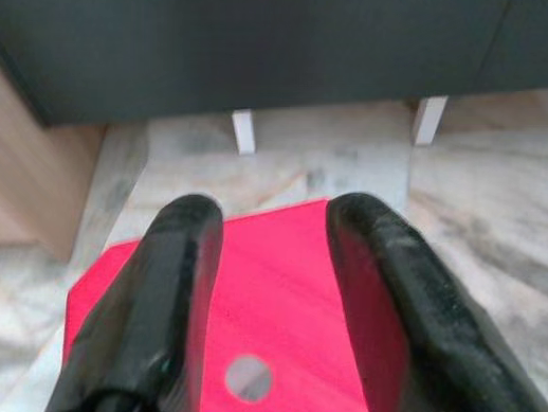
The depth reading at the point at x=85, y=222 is 910mm.
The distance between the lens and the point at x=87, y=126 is 950mm.
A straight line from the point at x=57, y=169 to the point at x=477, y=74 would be 798mm long.
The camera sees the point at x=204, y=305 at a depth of 73mm.
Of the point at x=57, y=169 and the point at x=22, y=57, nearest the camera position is the point at x=22, y=57.
